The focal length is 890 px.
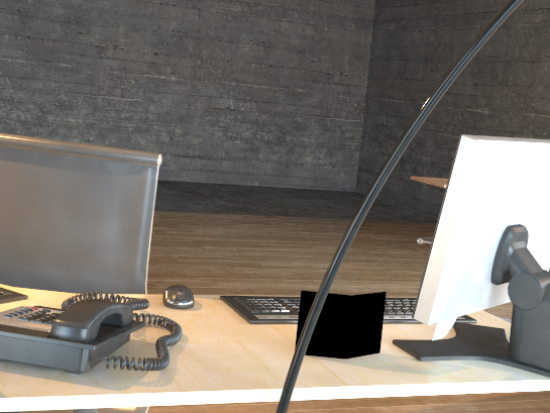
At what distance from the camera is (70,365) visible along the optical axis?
1316 mm

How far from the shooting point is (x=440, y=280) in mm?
1446

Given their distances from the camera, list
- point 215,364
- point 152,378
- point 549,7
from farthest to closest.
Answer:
point 549,7 → point 215,364 → point 152,378

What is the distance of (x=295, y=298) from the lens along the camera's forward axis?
1870 millimetres

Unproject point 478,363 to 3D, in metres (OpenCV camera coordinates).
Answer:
(0.35, 0.26, 1.58)

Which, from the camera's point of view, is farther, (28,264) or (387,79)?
(387,79)

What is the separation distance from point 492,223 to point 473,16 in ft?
27.6

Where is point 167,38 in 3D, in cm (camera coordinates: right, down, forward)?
(-132, -203, 1075)

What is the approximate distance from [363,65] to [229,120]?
79.0 inches

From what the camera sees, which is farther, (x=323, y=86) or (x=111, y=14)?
(x=323, y=86)

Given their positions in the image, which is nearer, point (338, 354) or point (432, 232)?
point (338, 354)

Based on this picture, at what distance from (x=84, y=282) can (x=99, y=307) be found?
0.52 metres

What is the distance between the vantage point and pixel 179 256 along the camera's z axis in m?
6.03

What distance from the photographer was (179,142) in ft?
36.1

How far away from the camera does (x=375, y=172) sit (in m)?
11.5

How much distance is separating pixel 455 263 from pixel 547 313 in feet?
0.67

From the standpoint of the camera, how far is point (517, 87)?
28.7ft

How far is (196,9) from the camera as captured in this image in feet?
35.5

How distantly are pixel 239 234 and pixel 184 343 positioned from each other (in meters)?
5.63

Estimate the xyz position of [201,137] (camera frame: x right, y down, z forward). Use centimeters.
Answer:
(-92, -85, 1111)

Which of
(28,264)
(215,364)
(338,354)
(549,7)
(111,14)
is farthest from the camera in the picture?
(111,14)

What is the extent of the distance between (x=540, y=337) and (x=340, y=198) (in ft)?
31.2

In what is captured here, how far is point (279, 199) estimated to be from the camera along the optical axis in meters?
10.3
